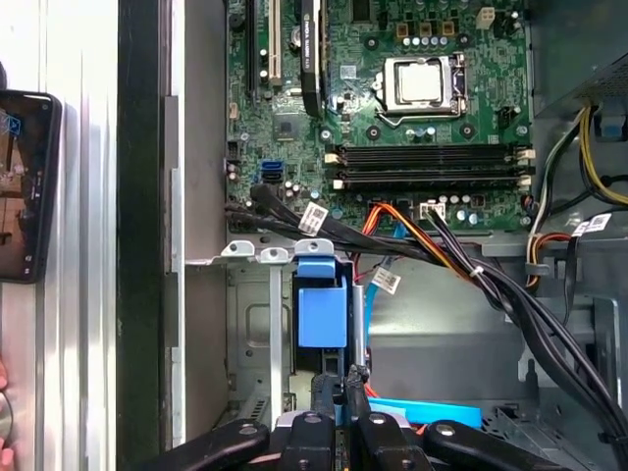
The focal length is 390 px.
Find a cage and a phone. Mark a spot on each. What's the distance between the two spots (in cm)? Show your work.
Cage: at (250, 325), depth ≈ 32.5 cm
Phone: at (25, 187), depth ≈ 33.2 cm
Offset across the image ≈ 22.9 cm
Depth offset = 33.2 - 32.5 = 0.7 cm
Distance = sqrt(offset across the image^2 + depth offset^2) = sqrt(22.9^2 + 0.7^2) = 22.9 cm
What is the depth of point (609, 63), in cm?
23.1
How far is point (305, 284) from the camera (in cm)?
17.3
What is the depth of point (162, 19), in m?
0.163
